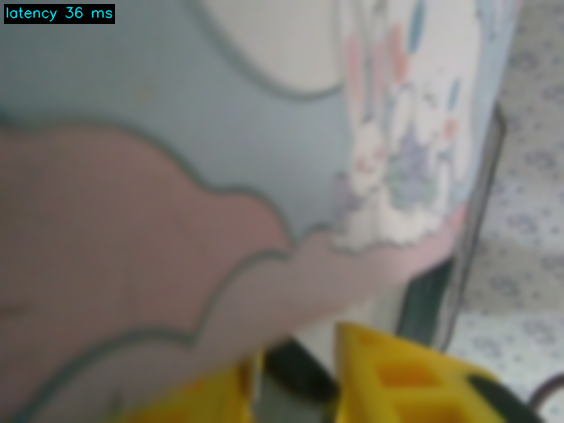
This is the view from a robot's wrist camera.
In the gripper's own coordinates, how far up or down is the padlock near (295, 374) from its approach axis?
Down: 0.012 m
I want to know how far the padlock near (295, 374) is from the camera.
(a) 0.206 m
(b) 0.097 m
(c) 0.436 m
b
